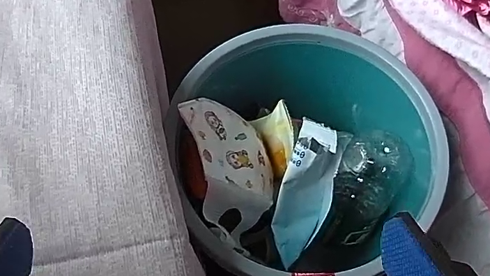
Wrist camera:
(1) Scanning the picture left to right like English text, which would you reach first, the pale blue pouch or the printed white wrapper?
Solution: the printed white wrapper
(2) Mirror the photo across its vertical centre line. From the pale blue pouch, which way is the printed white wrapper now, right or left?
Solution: right
